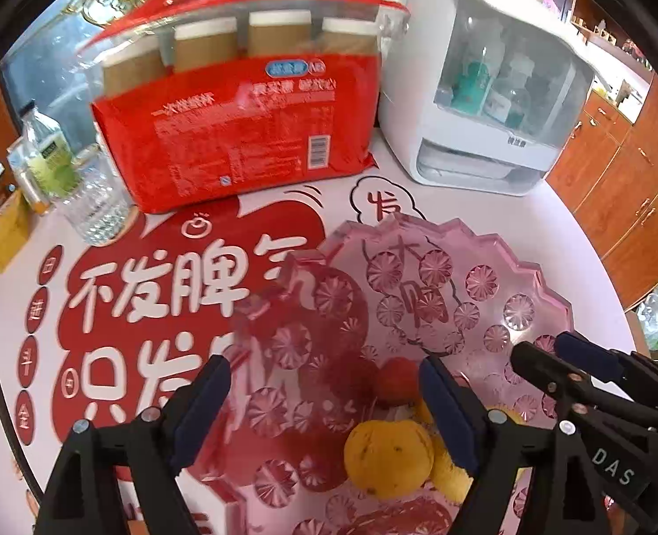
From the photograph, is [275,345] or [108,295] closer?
[275,345]

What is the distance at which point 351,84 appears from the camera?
0.713 feet

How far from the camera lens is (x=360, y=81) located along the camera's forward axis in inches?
8.58

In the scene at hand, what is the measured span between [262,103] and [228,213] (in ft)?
0.41

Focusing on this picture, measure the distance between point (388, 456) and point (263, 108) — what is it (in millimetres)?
275

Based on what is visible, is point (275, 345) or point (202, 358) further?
point (202, 358)

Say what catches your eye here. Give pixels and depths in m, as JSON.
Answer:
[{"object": "pink plate", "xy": [541, 293], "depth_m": 0.176}, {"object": "red fruit", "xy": [396, 382], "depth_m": 0.172}]

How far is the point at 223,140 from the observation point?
0.22 meters

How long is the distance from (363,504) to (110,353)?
244 mm

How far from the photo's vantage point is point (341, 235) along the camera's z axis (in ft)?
0.58

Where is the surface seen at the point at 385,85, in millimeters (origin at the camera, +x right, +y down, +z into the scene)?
(75, -239, 296)

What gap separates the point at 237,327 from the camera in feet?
0.44

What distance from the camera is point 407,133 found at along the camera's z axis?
28.0 cm

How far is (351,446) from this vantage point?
0.427 feet

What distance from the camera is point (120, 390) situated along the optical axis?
16.3cm

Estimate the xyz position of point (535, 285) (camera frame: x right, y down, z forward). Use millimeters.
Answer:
(171, 12, 179)

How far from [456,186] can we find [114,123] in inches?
15.75

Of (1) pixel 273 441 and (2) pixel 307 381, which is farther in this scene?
(2) pixel 307 381
